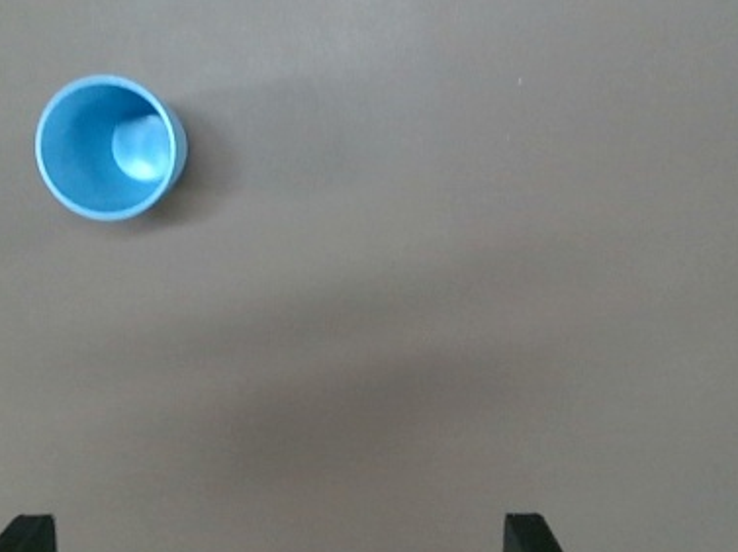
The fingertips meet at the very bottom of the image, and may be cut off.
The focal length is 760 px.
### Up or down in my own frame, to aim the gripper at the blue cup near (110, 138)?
It's up in the gripper's frame.

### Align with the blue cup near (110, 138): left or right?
left

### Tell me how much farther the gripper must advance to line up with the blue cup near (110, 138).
37.1 centimetres from the fingertips.

